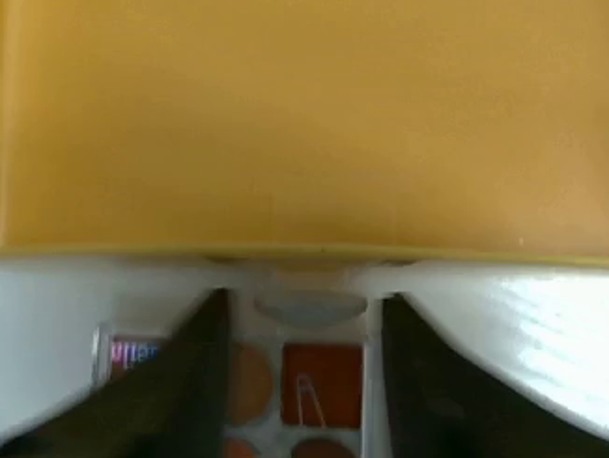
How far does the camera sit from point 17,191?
18.7 centimetres

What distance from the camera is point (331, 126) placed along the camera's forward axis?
176mm

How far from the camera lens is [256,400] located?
16.6cm

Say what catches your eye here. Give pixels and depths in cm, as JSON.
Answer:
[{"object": "small eyeshadow palette", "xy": [307, 445], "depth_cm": 16.4}]

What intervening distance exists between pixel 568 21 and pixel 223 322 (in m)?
0.108

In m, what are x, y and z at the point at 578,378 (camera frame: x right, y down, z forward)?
(0.060, 0.033, 0.160)

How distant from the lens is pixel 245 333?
16.9 cm

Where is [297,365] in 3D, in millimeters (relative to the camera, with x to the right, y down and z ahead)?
(-1, 30, 166)

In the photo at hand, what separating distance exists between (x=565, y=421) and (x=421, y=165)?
3.72 inches

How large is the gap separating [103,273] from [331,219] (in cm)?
5.6

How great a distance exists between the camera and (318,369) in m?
0.165

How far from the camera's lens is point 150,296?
0.175 meters

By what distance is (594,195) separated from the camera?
6.47 inches

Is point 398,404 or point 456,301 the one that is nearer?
point 398,404

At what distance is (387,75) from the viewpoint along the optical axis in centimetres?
17.5

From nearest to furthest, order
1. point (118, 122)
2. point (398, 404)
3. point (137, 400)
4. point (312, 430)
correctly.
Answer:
point (137, 400) → point (398, 404) → point (312, 430) → point (118, 122)

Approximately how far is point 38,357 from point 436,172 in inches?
4.11

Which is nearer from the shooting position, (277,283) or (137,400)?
(137,400)
